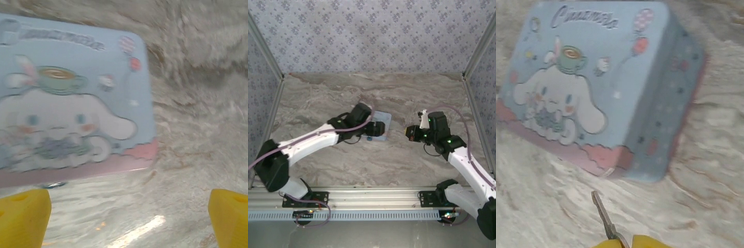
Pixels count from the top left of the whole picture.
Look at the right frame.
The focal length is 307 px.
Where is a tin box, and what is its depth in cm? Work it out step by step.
Location: (606, 92)
Edges: (572, 162), (630, 1)
Apparent span = sqrt((630 - 572)**2 + (162 - 1)**2) = 171 px
Physical span ~ 12.6 cm
Depth = focal length * physical span / apparent span = 307 * 12.6 / 171 = 22.6 cm
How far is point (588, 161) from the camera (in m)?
0.219
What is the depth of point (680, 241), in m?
0.244
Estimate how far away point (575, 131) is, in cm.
23.3
